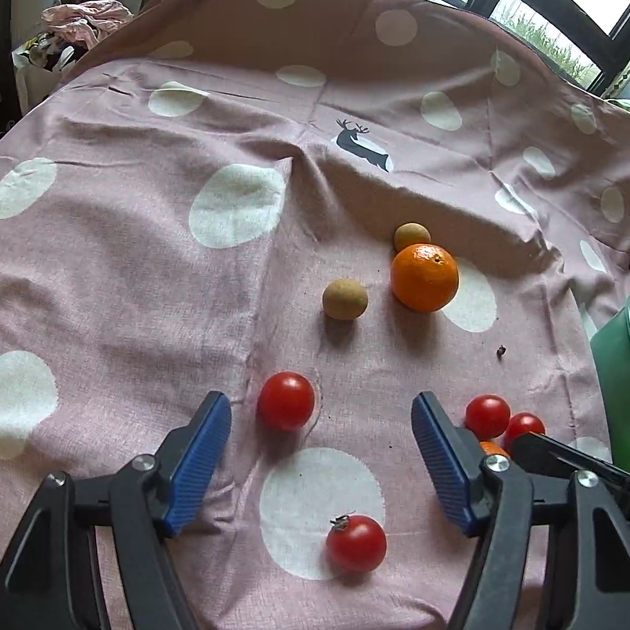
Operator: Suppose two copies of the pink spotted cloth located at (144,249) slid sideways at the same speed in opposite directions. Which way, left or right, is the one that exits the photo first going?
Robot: Left
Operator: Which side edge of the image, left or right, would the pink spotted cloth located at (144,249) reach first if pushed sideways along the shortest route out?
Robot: Left
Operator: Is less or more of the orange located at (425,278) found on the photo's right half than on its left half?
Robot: More
